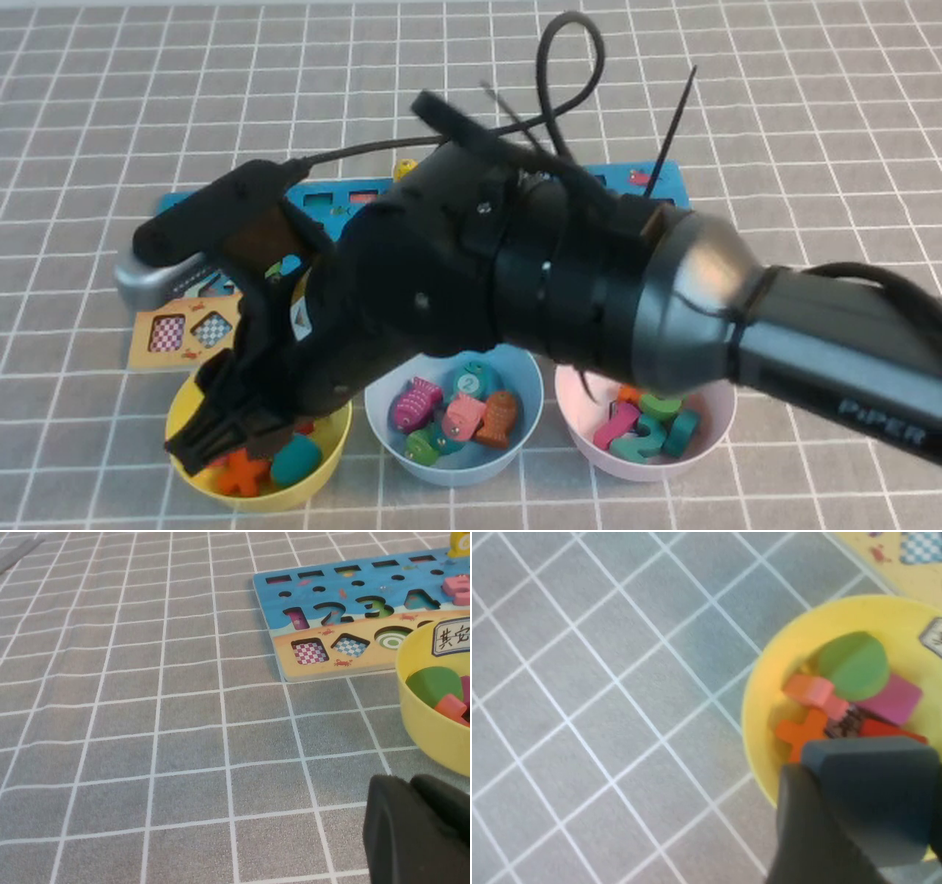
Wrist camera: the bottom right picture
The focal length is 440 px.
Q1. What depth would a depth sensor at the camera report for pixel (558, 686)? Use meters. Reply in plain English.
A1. The camera's distance to pixel (558, 686) comes out to 0.284m.

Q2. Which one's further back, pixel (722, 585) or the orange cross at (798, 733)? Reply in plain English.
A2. Seen from the camera, of pixel (722, 585) and the orange cross at (798, 733) the further one is pixel (722, 585).

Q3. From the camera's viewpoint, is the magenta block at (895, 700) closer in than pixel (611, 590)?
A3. yep

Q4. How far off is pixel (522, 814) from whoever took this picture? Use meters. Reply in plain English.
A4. Pixel (522, 814) is at a depth of 0.270m.

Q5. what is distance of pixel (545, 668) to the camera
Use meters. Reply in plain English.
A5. Relative to the camera, pixel (545, 668) sits at a depth of 0.288m.

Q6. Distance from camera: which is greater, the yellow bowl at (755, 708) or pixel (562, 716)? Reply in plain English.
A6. Of the two, the yellow bowl at (755, 708) and pixel (562, 716), the farther is pixel (562, 716).

